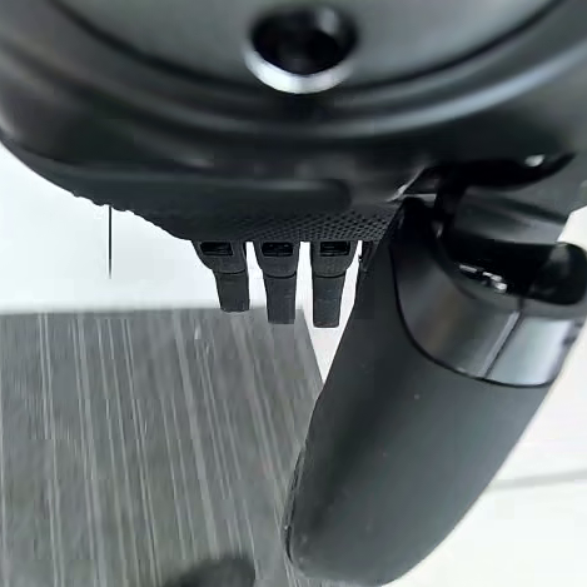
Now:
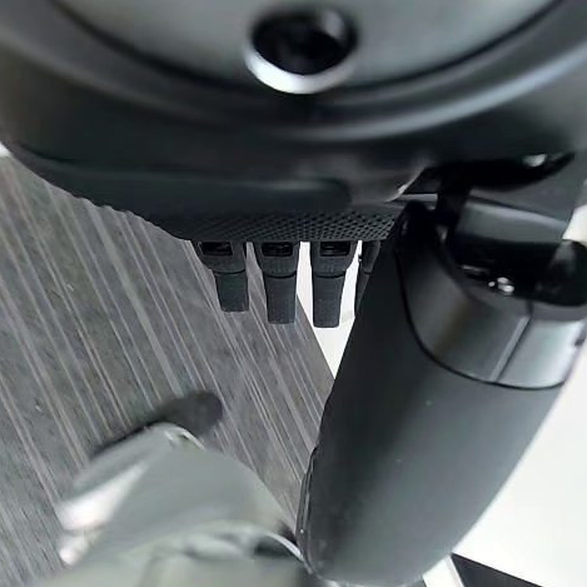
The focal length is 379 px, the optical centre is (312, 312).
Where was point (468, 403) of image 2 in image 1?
on the gripper
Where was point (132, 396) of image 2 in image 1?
[170, 550]
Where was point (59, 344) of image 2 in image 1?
[118, 483]
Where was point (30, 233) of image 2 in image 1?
[125, 371]
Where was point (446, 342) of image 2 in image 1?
on the gripper
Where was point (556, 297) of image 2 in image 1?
on the gripper
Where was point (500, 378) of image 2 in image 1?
on the gripper
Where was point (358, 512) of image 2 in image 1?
on the gripper
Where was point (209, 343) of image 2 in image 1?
[254, 500]
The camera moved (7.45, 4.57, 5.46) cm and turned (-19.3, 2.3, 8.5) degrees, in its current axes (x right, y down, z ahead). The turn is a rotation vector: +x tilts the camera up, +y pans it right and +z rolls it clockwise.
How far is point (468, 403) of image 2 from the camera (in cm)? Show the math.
Same point in image 1: it moves with the camera, so can't triangulate
Estimated depth ≈ 6.3 cm
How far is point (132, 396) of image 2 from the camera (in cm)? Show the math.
Same point in image 1: (170, 550)
Lens distortion: small
Without the rotation = (170, 550) rotated by (19.3, -2.3, -8.5) degrees = (197, 417)
Disparity in x = 197 − 132 = 65 px
Pixels from centre = 197 − 312 = -115 px
Depth = (focal length × move right − pixels from centre × move ahead) ÷ disparity = (379 × 7.45 − (-115) × 5.46) ÷ 65 = (2823.55 − (-627.9)) ÷ 65 = 3451.45 ÷ 65 = 53.1 cm
